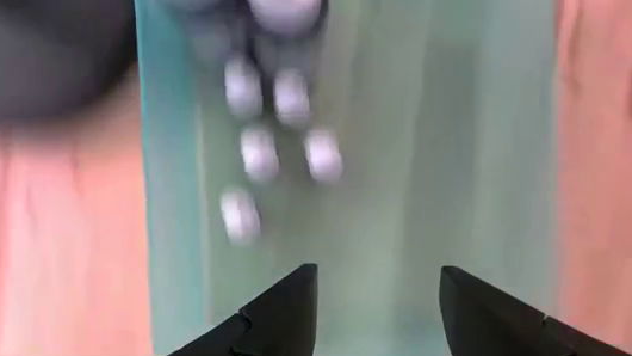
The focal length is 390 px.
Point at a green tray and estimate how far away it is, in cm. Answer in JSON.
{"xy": [434, 100], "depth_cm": 23.8}
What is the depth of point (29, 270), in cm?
21.5
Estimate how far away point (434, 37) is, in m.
0.236
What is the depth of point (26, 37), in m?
0.186
